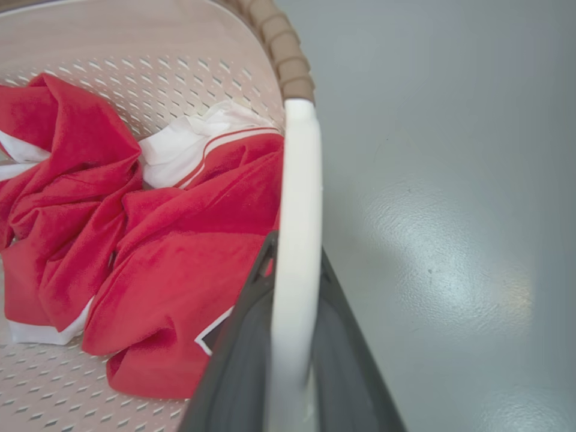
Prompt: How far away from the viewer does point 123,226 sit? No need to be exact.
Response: The depth is 22 centimetres.

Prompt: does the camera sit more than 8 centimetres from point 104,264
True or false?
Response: true

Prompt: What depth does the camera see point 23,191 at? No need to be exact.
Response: Estimated at 20 centimetres.

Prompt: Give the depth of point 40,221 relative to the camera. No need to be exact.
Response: Its depth is about 19 centimetres.

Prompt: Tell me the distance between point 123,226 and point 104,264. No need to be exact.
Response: ~3 centimetres

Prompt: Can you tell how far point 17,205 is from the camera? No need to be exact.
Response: Estimated at 19 centimetres.

